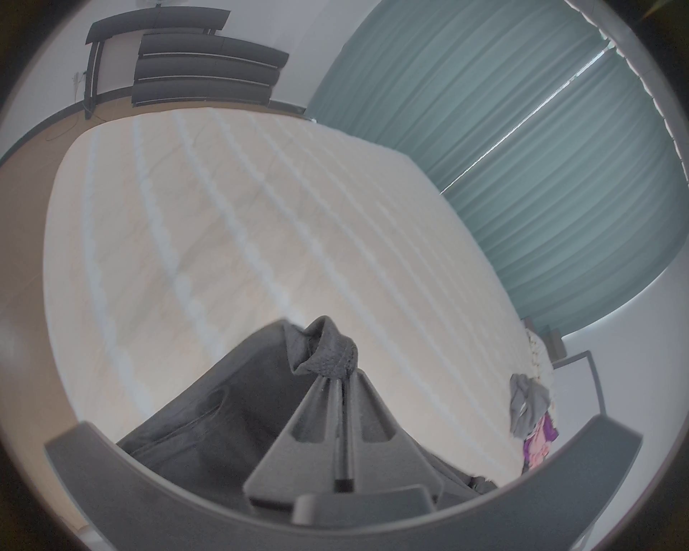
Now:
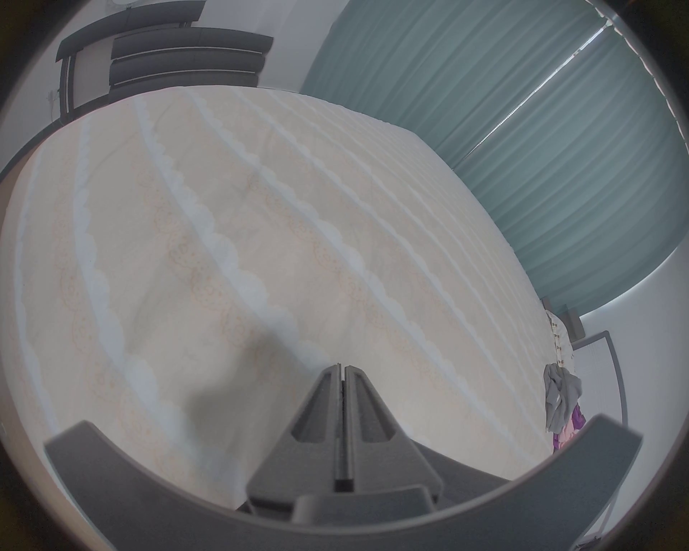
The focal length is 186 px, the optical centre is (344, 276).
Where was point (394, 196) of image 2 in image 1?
[362, 209]
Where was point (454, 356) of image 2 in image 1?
[390, 324]
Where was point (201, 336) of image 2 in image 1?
[222, 270]
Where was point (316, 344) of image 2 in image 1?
[284, 286]
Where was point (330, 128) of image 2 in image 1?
[321, 153]
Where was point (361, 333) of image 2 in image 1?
[313, 287]
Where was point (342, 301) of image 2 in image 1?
[304, 267]
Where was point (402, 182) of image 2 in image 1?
[374, 198]
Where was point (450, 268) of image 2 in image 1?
[401, 265]
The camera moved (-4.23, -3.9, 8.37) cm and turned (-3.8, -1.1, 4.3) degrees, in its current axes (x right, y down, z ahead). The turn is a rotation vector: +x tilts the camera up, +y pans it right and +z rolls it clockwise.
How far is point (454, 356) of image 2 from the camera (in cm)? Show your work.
Match in image 1: (390, 324)
Lens distortion: too large to triangulate
Depth ≈ 16.7 cm
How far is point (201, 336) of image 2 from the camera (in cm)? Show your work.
Match in image 1: (222, 270)
Lens distortion: too large to triangulate
Depth ≈ 7.9 cm
